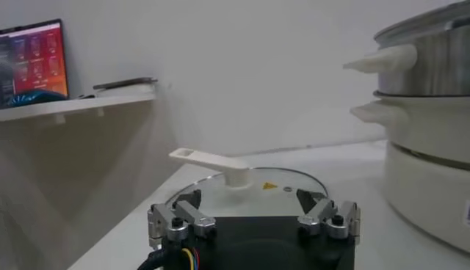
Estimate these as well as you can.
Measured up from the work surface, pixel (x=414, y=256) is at 0.0 inches.
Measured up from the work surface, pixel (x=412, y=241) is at 0.0 inches.
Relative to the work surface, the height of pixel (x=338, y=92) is 5.4 inches.
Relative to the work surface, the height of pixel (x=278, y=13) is 14.0 inches.
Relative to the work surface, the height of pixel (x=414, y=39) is 8.1 inches.
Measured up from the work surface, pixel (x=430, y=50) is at 7.6 inches.
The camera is 7.4 inches above the work surface.
